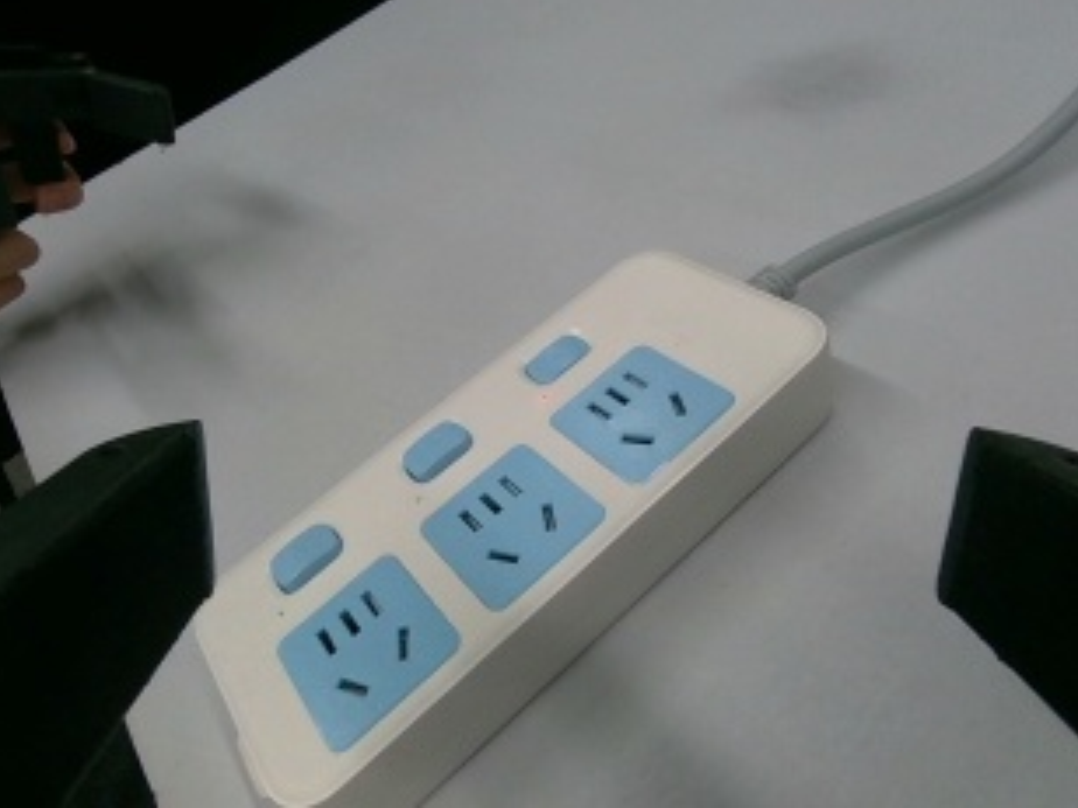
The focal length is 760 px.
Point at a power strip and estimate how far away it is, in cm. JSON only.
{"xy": [390, 624], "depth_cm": 16.8}
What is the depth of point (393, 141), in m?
0.420
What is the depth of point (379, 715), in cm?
15.4
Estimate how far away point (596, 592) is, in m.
0.170
